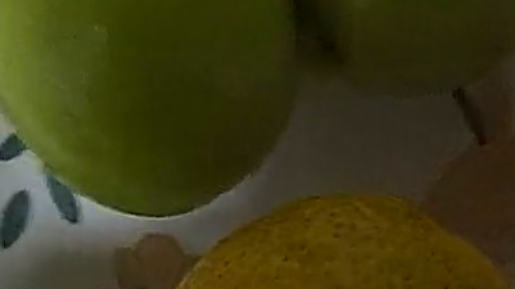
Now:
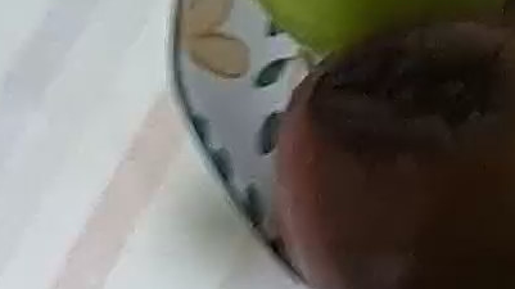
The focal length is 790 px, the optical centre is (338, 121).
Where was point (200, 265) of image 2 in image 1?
out of view
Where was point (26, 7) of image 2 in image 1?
out of view
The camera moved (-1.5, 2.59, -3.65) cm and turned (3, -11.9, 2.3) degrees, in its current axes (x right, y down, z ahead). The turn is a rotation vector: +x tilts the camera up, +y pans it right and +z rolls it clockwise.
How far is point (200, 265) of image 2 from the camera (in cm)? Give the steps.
In image 1: out of view, so can't triangulate
Depth ≈ 19.8 cm
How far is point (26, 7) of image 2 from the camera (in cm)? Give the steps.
In image 1: out of view, so can't triangulate
Depth ≈ 20.7 cm
